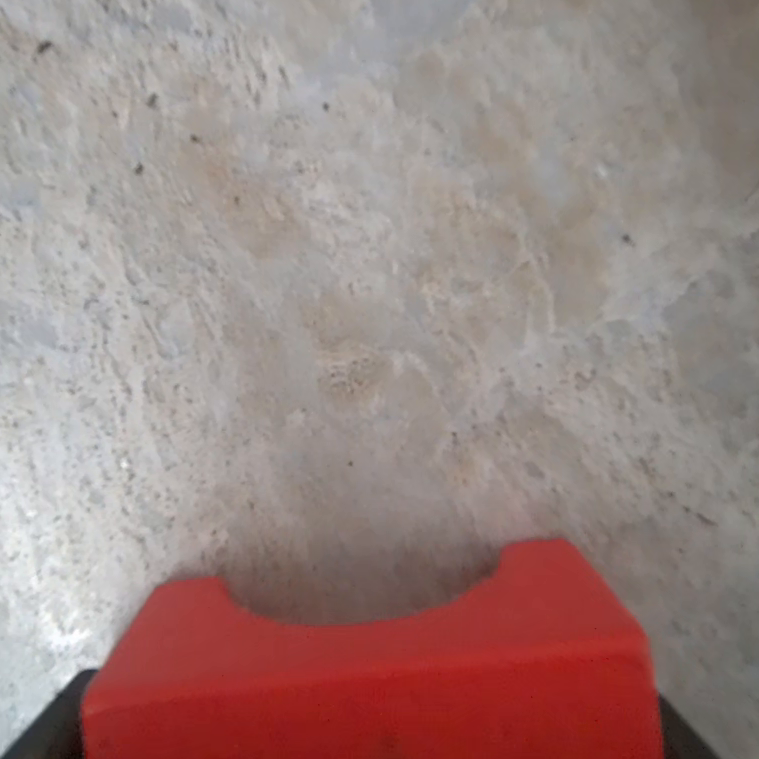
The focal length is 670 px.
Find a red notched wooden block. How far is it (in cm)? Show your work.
Pixel: (367, 728)
Edge pixels: (83, 710), (658, 710)
Size in pixels = 658 - 83 = 575 px
Physical size ≈ 6.1 cm
Depth = focal length × physical size / size in pixels = 670 × 6.1 / 575 = 7.1 cm
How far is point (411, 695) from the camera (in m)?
0.069
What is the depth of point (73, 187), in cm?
9.8
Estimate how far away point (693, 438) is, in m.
0.098
